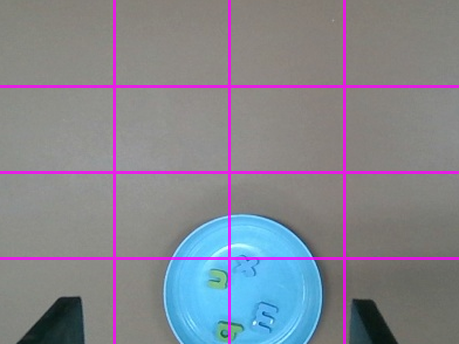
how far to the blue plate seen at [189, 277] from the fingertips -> about 0.441 m
